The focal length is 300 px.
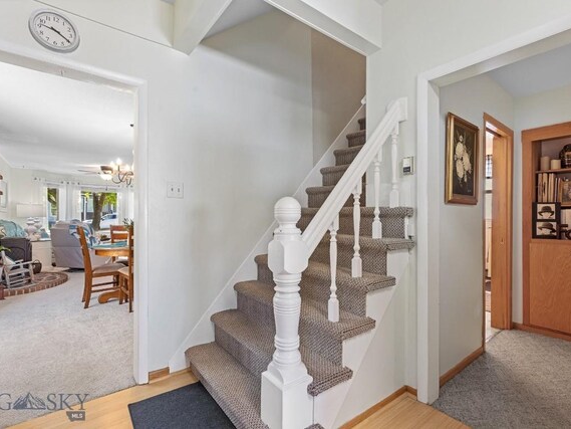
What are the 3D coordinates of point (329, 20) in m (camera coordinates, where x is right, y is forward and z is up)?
(0.25, 1.72, 1.10)

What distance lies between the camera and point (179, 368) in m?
2.11

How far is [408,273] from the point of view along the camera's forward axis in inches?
72.8

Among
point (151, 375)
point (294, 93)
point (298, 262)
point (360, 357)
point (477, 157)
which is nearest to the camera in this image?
point (298, 262)

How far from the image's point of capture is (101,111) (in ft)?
12.5

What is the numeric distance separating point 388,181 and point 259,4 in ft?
5.56

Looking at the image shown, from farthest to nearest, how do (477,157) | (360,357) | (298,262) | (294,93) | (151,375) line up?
(294,93)
(477,157)
(151,375)
(360,357)
(298,262)

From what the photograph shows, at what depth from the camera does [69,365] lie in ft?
7.42

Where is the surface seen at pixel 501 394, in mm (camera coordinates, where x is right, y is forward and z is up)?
(1356, 1893, -1129)

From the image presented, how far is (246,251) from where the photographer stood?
2.50m

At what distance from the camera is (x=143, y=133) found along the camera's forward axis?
6.42ft

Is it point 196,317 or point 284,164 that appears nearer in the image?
point 196,317

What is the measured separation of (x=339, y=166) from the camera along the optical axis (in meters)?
2.79

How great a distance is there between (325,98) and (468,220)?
181 centimetres

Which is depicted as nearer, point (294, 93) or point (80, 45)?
point (80, 45)

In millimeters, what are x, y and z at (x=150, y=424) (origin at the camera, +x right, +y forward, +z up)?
(-709, 1593, -1098)

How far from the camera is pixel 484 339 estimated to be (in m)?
2.49

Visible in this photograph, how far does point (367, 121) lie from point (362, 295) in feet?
4.10

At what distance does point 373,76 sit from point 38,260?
692 centimetres

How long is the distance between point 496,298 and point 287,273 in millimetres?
2860

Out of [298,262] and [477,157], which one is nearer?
[298,262]

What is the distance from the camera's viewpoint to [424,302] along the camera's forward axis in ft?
5.84

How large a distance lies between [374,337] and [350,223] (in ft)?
2.82
